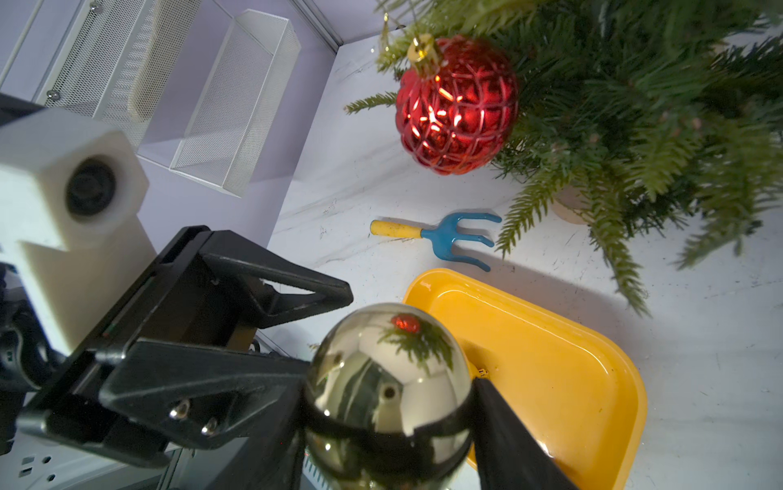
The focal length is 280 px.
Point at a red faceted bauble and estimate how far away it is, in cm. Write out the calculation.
Pixel: (455, 108)
Edges: (429, 77), (500, 148)
Span in the image = sqrt((500 - 429)^2 + (148 - 77)^2) = 100 px
Physical span ≈ 4.3 cm
Distance = focal length * physical span / span in the image = 280 * 4.3 / 100 = 12.0 cm
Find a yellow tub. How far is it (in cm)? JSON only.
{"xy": [564, 376], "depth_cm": 31.1}
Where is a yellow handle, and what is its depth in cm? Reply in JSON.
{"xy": [384, 228], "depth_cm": 48.3}
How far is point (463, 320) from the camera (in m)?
0.388
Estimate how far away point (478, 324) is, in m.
0.377
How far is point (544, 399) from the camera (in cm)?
31.5
